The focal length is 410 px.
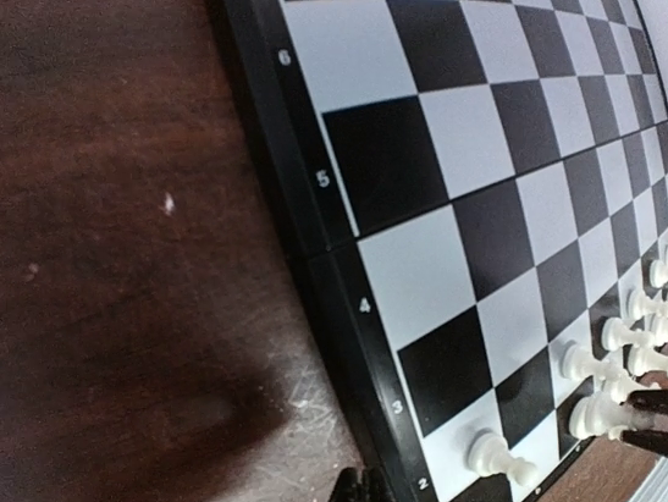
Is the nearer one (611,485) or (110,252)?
(110,252)

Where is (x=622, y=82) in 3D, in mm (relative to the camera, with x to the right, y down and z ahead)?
(151, -93, 169)

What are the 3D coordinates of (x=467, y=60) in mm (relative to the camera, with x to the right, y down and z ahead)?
(42, -62, 118)

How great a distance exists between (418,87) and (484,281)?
6.2cm

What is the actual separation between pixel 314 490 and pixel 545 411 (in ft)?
0.31

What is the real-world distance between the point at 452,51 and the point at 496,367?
4.04 inches

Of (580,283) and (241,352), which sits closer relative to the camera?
(241,352)

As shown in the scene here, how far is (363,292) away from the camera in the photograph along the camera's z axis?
0.10 meters

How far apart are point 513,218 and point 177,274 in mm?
104

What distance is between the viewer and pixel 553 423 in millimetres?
142

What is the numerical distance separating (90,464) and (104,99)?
0.310 ft

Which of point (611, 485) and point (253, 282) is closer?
point (253, 282)

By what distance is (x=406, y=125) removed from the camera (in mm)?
108

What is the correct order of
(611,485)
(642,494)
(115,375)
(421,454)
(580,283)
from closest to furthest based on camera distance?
1. (115,375)
2. (421,454)
3. (580,283)
4. (611,485)
5. (642,494)

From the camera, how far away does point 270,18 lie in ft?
0.30

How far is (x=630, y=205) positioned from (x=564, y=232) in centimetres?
6.9

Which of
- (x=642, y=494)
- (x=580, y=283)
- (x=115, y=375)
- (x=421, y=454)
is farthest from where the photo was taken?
(x=642, y=494)

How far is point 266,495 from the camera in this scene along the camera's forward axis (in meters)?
0.11

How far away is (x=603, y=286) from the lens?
0.16 meters

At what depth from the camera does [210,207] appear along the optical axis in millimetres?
102

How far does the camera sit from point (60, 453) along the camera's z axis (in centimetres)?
8.3

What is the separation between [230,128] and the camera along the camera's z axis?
0.10m

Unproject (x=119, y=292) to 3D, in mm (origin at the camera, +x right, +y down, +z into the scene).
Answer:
(-53, 10, 92)
